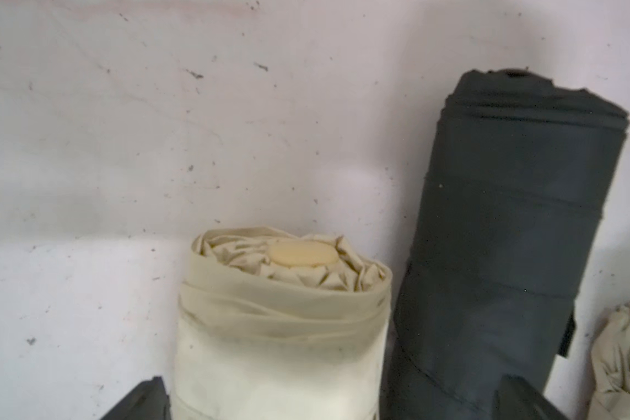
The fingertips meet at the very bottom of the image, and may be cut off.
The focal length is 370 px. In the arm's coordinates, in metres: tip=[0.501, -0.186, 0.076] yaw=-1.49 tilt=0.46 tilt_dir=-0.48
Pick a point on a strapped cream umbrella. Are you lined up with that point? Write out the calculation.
Strapped cream umbrella: pixel (279, 386)
Spot straight below the gripper: (328, 391)
Gap right in the picture: about -0.013 m
Gap up in the picture: about 0.003 m
Picture right, in the arm's axes = (cos(yaw), sin(yaw)) = (cos(-1.49), sin(-1.49)) = (0.081, -0.997)
Picture up, in the arm's axes = (-sin(yaw), cos(yaw)) = (0.997, 0.081)
Move = gap right * picture right + gap up * picture up = -0.013 * (0.081, -0.997) + 0.003 * (0.997, 0.081) = (0.002, 0.013) m
New position = tip + move = (0.501, -0.186) + (0.002, 0.013) = (0.503, -0.173) m
Length of the move = sqrt(0.002^2 + 0.013^2) = 0.013 m
Lined up (within 0.02 m)? 0.013 < 0.02, so yes
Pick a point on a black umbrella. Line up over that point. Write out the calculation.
Black umbrella: pixel (507, 242)
Spot straight below the gripper: (328, 391)
Gap right in the picture: about 0.056 m
Gap up in the picture: about 0.035 m
Picture right, in the arm's axes = (cos(yaw), sin(yaw)) = (cos(-1.49), sin(-1.49)) = (0.081, -0.997)
Picture up, in the arm's axes = (-sin(yaw), cos(yaw)) = (0.997, 0.081)
Move = gap right * picture right + gap up * picture up = 0.056 * (0.081, -0.997) + 0.035 * (0.997, 0.081) = (0.039, -0.053) m
New position = tip + move = (0.501, -0.186) + (0.039, -0.053) = (0.540, -0.239) m
Length of the move = sqrt(0.039^2 + (-0.053)^2) = 0.066 m
Already lined up (within 0.02 m)? 0.066 >= 0.02, so no
